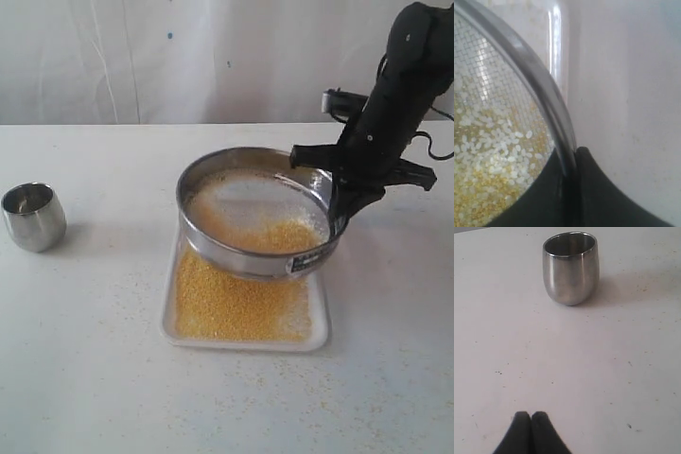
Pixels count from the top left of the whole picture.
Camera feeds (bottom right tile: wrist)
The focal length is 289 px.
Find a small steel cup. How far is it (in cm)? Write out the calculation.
Pixel: (571, 267)
Endpoints: (542, 268), (599, 268)
Apparent size = 599 - 542 = 57 px
Physical size ≈ 8.4 cm
Depth = focal length · physical size / apparent size = 289 · 8.4 / 57 = 42.6 cm
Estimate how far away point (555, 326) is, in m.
0.42
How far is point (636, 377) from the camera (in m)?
0.33
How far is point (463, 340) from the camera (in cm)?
43.0
